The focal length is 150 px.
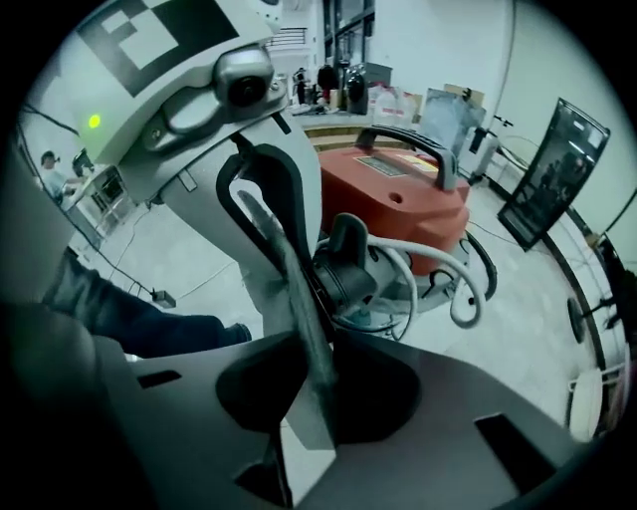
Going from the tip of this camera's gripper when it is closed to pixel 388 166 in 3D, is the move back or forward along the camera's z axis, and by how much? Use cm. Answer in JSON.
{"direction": "forward", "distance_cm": 4.4}

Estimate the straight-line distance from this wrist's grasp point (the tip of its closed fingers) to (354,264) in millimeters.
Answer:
62

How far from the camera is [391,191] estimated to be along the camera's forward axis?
11.8 cm

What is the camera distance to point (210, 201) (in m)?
0.071

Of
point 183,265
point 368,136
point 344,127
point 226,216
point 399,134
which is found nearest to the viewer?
point 226,216

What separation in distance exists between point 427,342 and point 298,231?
22.95 inches

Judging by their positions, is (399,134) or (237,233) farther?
(399,134)

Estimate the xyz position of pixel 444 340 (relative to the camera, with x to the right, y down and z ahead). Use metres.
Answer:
(0.440, 0.302, 0.407)

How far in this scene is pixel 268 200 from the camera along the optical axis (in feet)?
0.405

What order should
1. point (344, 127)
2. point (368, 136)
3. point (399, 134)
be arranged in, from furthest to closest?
point (344, 127) > point (368, 136) > point (399, 134)

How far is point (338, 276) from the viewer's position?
123 mm

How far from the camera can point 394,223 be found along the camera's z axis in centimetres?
11.3

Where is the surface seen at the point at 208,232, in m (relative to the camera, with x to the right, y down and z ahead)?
(-0.067, -0.014, 0.075)

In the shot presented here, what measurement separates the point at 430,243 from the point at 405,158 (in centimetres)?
14.3

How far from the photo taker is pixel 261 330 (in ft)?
1.494

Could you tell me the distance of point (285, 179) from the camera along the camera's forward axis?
0.099 m

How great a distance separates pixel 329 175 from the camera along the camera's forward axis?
5.38 inches

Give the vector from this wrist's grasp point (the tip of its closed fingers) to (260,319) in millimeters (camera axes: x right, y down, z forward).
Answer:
(-210, 168, 373)

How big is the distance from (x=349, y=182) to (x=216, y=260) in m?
0.725

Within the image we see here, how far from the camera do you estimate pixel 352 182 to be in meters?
0.125

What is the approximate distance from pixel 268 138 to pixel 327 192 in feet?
0.261

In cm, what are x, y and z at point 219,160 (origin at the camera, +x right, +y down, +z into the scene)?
(-5.9, -5.5, 6.8)

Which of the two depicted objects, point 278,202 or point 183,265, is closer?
point 278,202

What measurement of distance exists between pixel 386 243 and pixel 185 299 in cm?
78.7

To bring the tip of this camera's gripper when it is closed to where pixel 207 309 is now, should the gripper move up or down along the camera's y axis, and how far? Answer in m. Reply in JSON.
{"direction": "down", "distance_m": 0.158}

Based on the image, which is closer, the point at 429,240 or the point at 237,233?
the point at 237,233
